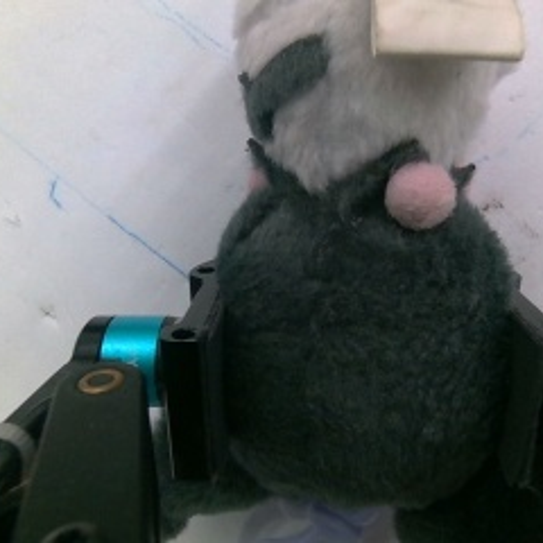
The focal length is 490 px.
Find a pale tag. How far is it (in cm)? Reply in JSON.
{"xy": [446, 28], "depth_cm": 6.6}
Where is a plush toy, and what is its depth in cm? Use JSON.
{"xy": [365, 306], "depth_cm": 7.7}
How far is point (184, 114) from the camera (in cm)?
13.4
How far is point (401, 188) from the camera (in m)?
0.074
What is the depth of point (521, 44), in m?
0.066
